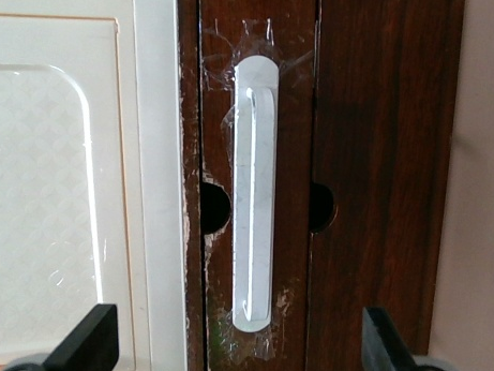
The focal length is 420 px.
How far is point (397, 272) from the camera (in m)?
0.346
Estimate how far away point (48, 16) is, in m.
0.265
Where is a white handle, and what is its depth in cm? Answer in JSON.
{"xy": [256, 88], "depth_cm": 27.3}
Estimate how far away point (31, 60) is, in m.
0.269
